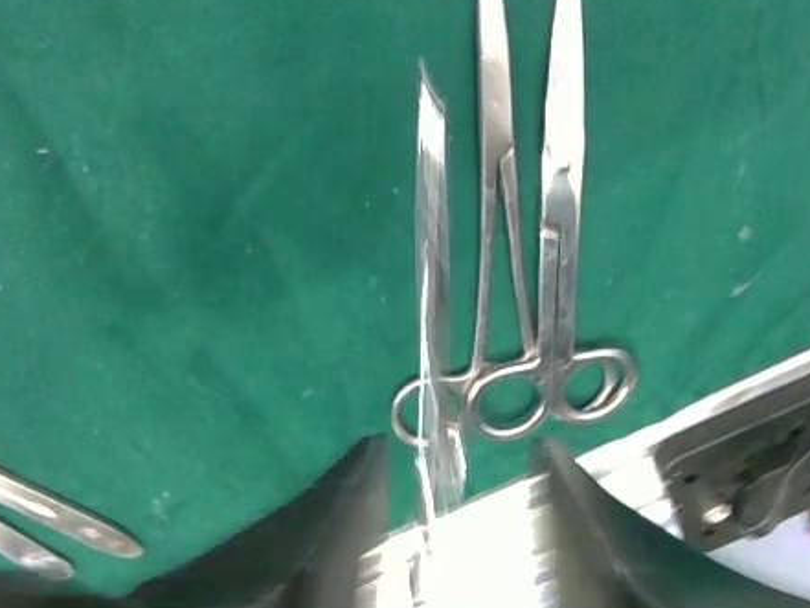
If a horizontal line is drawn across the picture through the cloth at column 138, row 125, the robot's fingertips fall below it.
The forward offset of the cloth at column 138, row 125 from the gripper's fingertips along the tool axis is 5.3 centimetres.
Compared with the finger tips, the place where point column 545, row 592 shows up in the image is lower.
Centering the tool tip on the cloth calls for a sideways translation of 6.7 centimetres to the left.
